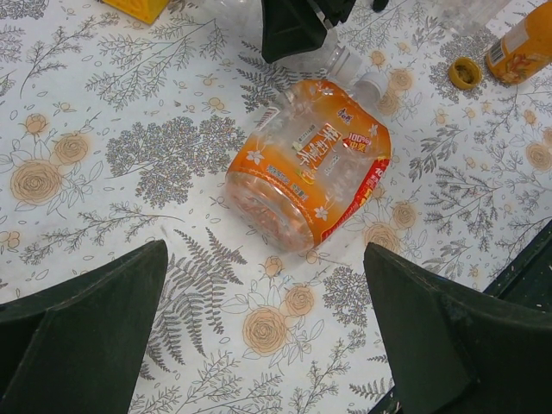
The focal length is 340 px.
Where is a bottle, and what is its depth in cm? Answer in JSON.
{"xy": [315, 157], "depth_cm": 28.9}
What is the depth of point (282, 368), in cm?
29.3
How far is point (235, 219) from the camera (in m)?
0.319
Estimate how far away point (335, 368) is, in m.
0.302
